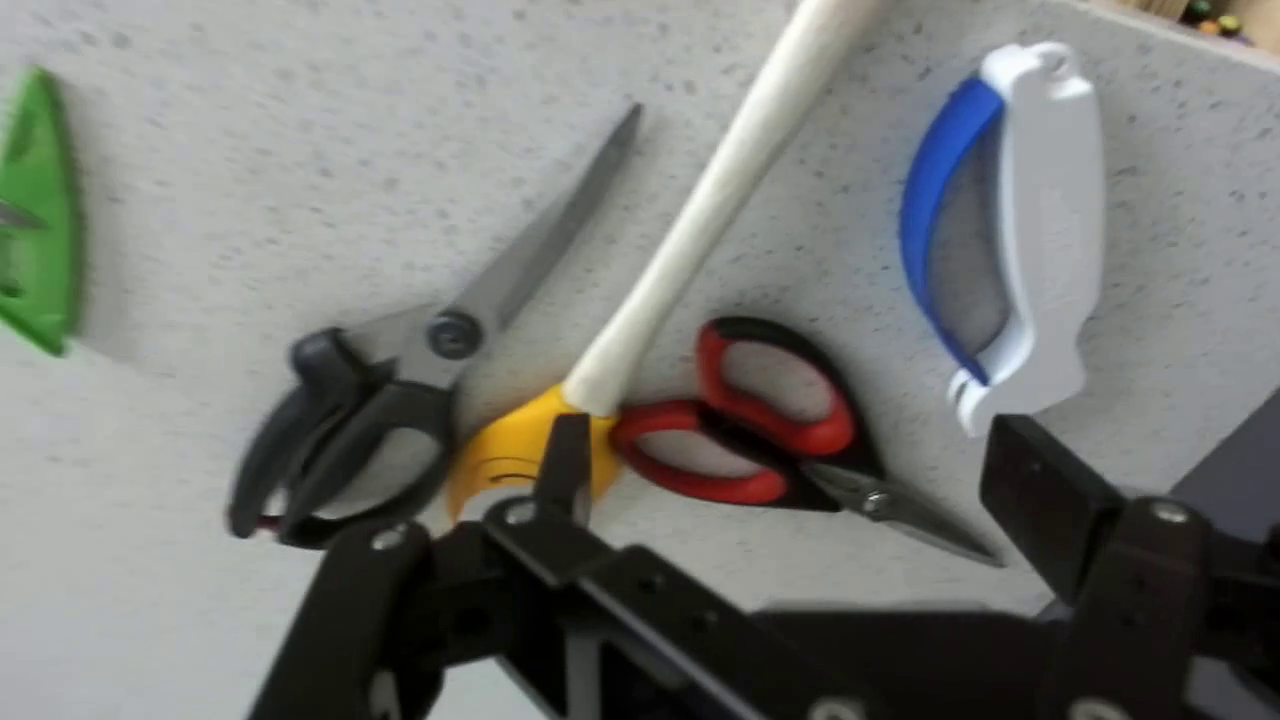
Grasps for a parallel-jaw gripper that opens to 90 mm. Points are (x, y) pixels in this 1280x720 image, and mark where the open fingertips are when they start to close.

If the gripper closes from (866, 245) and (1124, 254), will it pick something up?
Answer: Yes

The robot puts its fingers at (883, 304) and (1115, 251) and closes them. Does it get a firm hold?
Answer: Yes

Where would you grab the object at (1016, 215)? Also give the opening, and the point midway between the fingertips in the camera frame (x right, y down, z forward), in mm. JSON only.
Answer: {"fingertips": [[872, 292], [1130, 230]], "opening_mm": 85, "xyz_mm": [121, -35, 251]}

